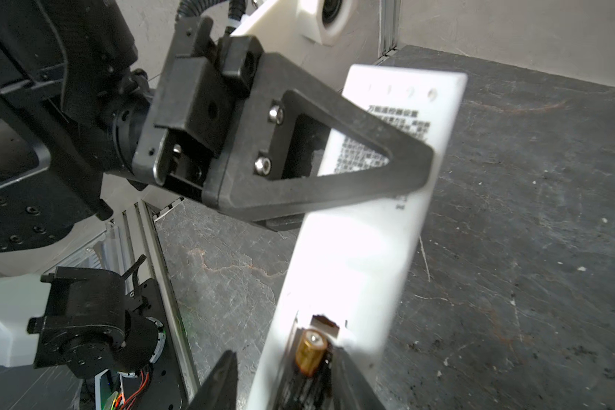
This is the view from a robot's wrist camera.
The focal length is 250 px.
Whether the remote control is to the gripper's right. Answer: Yes
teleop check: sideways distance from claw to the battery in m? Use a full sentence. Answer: The arm's lateral step to align the jaws with the battery is 0.01 m right.
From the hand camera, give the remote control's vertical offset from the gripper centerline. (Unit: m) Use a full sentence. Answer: In the gripper frame, the remote control's up/down displacement from the approach line is 0.03 m up.
